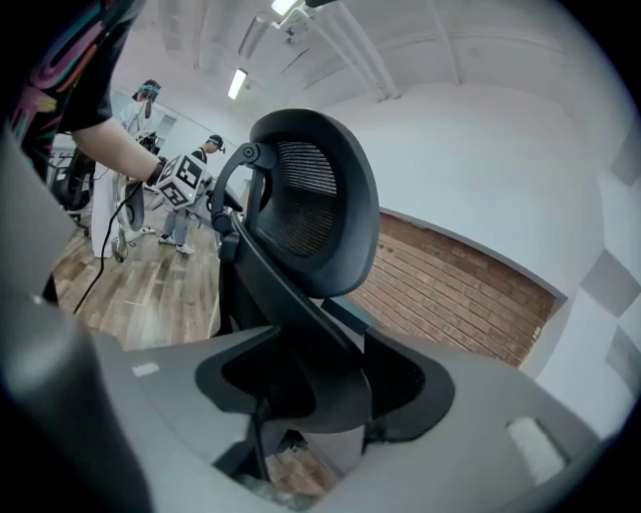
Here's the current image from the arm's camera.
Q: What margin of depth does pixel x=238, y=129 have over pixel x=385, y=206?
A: 2280 mm
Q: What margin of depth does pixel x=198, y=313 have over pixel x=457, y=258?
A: 357 mm
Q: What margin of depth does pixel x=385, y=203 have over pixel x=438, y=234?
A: 182 mm
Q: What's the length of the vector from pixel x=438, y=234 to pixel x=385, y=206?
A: 396 mm
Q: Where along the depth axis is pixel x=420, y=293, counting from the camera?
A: 805 mm
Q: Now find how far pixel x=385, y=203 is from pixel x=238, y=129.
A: 4771 mm
